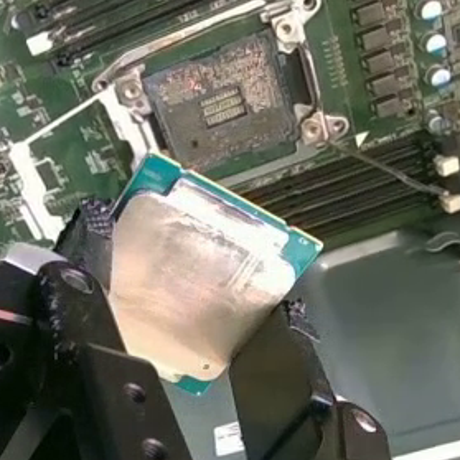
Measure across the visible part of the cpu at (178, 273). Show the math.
Actual span ≈ 3.9 cm
Endpoints: (112, 236), (261, 320)
Span in the image = sqrt((261 - 112)^2 + (320 - 236)^2) = 171 px
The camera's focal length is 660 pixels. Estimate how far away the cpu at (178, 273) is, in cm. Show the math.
Distance = focal length * actual span / span in the image = 660 * 3.9 / 171 = 15.1 cm
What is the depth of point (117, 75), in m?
0.284
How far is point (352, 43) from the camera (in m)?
0.278
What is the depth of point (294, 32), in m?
0.272
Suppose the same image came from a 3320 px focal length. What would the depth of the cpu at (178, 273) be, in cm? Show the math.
Distance = focal length * actual span / span in the image = 3320 * 3.9 / 171 = 75.7 cm
